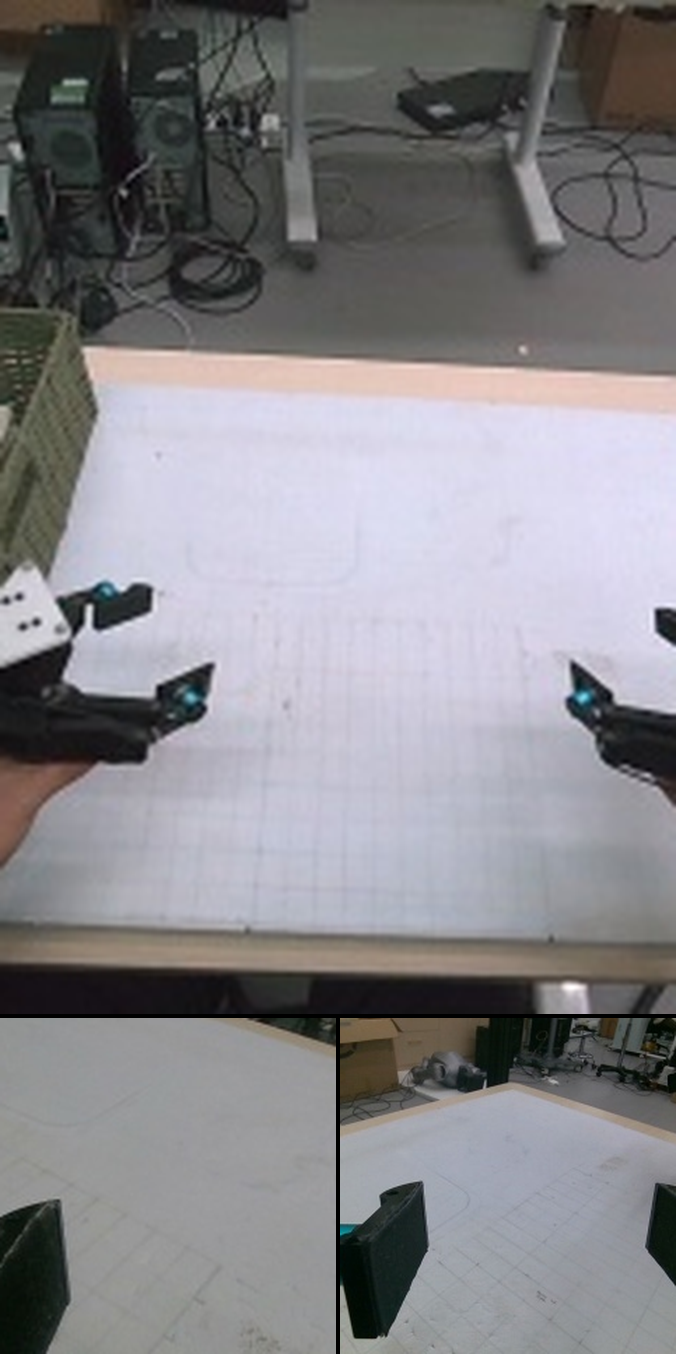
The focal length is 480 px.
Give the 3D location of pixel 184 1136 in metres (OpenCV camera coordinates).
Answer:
(0.011, -0.032, 0.316)

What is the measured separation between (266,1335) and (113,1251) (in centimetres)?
8.3

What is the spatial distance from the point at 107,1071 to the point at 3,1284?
1.053 ft

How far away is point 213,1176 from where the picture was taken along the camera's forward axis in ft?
0.94

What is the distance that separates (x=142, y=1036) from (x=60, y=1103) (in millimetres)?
128

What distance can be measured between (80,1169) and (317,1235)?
0.456ft

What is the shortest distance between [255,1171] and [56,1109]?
0.465ft

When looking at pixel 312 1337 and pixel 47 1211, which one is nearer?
pixel 47 1211

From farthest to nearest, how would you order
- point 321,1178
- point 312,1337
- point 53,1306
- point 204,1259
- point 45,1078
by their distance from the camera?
point 45,1078 → point 321,1178 → point 204,1259 → point 312,1337 → point 53,1306

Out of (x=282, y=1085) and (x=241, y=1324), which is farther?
(x=282, y=1085)

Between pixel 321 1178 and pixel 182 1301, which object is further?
pixel 321 1178

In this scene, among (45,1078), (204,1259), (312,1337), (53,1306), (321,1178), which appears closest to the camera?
(53,1306)

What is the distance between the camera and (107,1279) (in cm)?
22.4

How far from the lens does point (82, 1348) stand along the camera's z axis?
0.20 meters

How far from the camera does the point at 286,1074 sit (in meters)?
0.39

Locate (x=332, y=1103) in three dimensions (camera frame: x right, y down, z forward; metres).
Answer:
(0.125, -0.062, 0.360)

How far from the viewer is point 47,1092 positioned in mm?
349

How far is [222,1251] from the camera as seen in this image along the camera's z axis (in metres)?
0.24

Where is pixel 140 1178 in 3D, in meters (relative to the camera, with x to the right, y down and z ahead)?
(-0.016, -0.004, 0.281)

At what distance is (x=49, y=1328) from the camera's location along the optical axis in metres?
0.09

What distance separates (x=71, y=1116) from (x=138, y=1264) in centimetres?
13.7

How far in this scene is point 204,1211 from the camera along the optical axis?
10.30 inches

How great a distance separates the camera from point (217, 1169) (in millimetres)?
291
